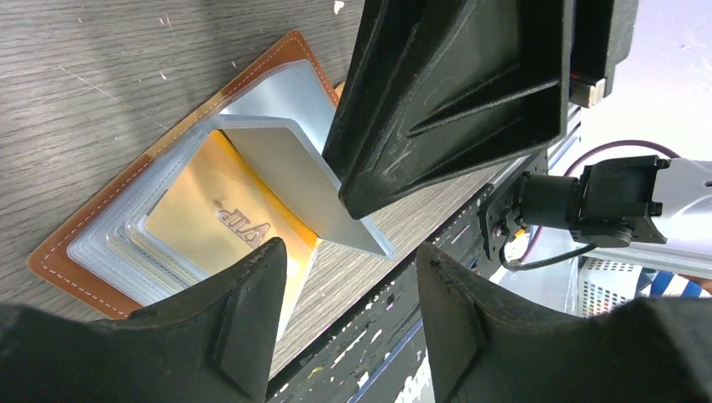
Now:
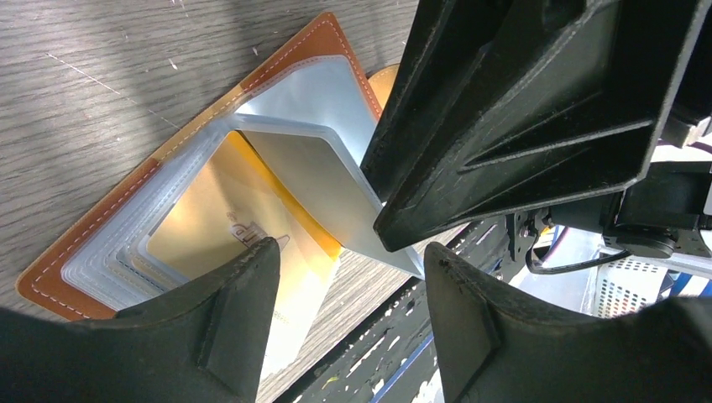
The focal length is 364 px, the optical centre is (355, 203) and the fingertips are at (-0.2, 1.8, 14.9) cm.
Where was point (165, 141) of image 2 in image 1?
[157, 140]
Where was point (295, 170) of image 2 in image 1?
[271, 161]
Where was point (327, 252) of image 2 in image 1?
[306, 242]
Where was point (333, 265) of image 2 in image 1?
[312, 256]
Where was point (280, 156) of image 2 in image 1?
[255, 149]
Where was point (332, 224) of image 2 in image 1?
[308, 215]
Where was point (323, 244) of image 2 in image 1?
[301, 235]
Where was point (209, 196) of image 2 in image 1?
[197, 185]
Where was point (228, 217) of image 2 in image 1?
[215, 204]
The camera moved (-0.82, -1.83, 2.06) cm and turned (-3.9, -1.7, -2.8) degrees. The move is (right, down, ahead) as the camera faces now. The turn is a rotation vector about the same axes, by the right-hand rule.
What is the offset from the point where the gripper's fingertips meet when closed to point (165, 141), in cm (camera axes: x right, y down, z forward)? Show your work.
In image 1: (157, 140)
Lens distortion: small
Corrected for the turn = (157, 140) rotated by (3.9, 1.7, 2.8) degrees = (172, 106)
Disparity in y = 106 - 141 = -35 px
Pixels from centre = 106 - 203 = -97 px
Depth = (focal length * move down - pixels from centre * move ahead) / disparity = (364 * (-1.83) - (-97) * 2.06) / (-35) = (-666.12 - (-199.82)) / (-35) = -466.3 / (-35) = 13.3 cm
Right of the camera = (x - centre x) * depth / focal length = (165 - 355) * 13.3 / 364 = -6.9 cm
Down from the camera = (y - centre y) * depth / focal length = (141 - 203) * 13.3 / 364 = -2.3 cm
Offset = (right, down, depth) - fingertips = (-6.9, -2.3, 13.3) - (-0.2, 1.8, 14.9) = (-6.7, -4.1, -1.6) cm
Between the fingers? no
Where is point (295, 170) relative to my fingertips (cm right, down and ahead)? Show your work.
In image 1: (271, 161)
Lens distortion: small
Corrected for the turn = (271, 161) rotated by (3.9, 1.7, 2.8) degrees = (284, 132)
Disparity in y = 132 - 170 = -38 px
Pixels from centre = 132 - 203 = -71 px
Depth = (focal length * move down - pixels from centre * move ahead) / disparity = (364 * (-1.83) - (-71) * 2.06) / (-38) = (-666.12 - (-146.26)) / (-38) = -519.86 / (-38) = 13.7 cm
Right of the camera = (x - centre x) * depth / focal length = (295 - 355) * 13.7 / 364 = -2.3 cm
Down from the camera = (y - centre y) * depth / focal length = (170 - 203) * 13.7 / 364 = -1.2 cm
Offset = (right, down, depth) - fingertips = (-2.3, -1.2, 13.7) - (-0.2, 1.8, 14.9) = (-2.1, -3.0, -1.2) cm
Between the fingers? no
